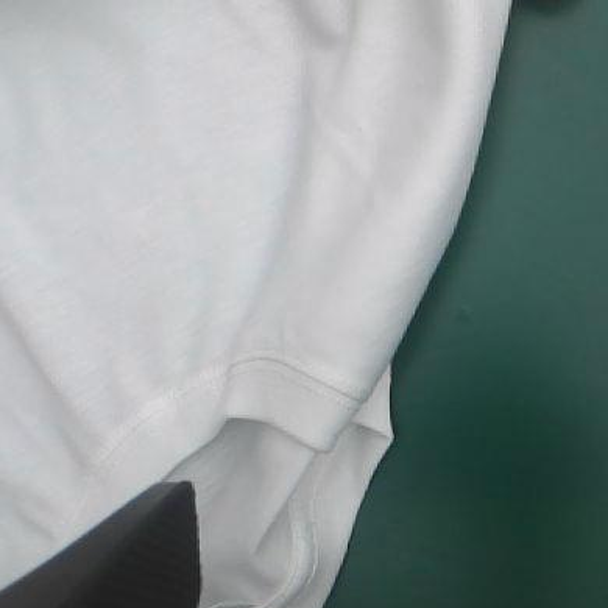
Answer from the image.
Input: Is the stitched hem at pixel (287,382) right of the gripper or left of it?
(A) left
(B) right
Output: A
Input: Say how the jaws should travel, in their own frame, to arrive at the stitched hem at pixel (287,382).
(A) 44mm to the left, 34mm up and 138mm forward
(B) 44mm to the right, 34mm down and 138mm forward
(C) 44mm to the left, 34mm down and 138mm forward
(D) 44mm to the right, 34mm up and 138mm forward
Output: C
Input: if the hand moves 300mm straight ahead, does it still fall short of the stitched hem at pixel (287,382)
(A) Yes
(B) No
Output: B
